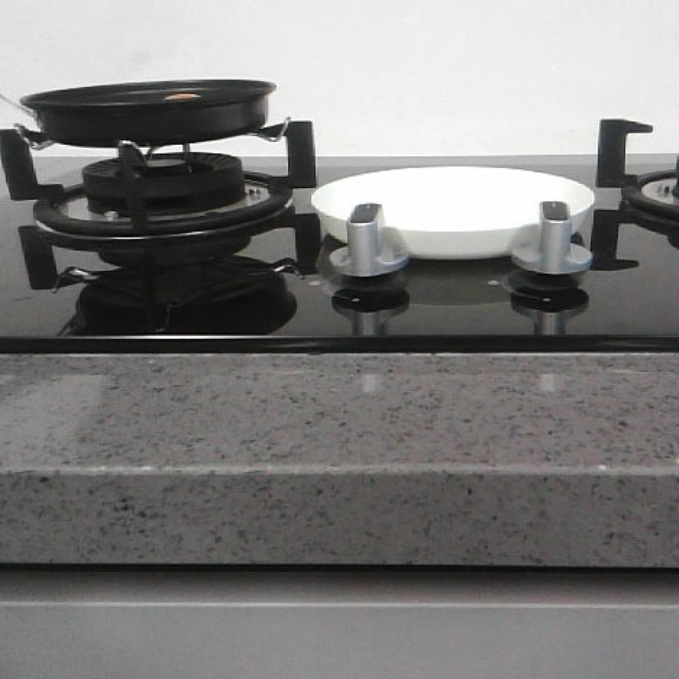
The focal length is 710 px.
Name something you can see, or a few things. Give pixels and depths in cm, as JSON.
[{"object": "black frying pan", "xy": [122, 112], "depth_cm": 42.9}, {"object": "black glass cooktop", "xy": [417, 255], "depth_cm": 39.7}]
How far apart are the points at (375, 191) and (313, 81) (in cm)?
30.1
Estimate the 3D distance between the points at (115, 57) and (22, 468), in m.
0.665
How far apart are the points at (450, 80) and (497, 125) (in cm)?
6.8
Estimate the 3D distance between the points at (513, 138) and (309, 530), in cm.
62.2
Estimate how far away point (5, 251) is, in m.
0.840
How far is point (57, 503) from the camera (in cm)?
23.9
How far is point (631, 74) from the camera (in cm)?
75.4
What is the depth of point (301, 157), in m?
0.533
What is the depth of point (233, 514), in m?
0.240
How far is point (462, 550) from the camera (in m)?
0.245
